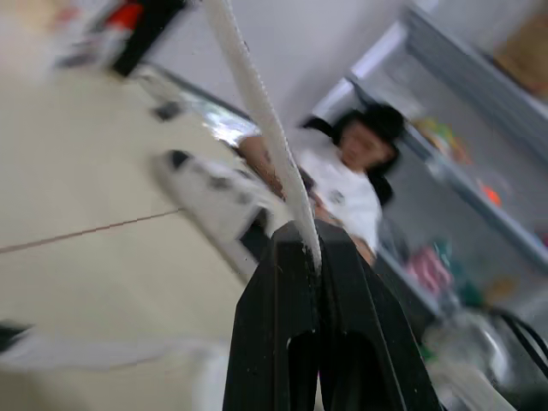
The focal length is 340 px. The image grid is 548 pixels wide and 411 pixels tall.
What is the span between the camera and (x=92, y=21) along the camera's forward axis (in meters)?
0.436

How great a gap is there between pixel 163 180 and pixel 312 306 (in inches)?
16.52

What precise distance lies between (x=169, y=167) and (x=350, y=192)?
87.9 centimetres

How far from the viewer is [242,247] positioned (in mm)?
378

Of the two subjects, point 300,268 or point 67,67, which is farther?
point 67,67

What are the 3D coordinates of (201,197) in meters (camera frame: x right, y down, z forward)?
(-0.085, -0.010, 0.390)

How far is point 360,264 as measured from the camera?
7.0cm

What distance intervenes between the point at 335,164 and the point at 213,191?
0.884 meters

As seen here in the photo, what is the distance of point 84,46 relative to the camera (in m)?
0.451

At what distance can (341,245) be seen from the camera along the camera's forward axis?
0.073 meters

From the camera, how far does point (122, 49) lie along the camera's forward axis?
0.491m

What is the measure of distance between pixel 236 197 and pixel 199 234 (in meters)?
0.063

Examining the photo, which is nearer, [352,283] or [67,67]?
[352,283]

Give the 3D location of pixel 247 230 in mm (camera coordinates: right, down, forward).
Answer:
(-35, 31, 413)

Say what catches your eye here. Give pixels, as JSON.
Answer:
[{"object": "person", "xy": [350, 167]}]

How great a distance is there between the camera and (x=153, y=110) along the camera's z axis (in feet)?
2.149

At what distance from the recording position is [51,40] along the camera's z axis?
408 millimetres
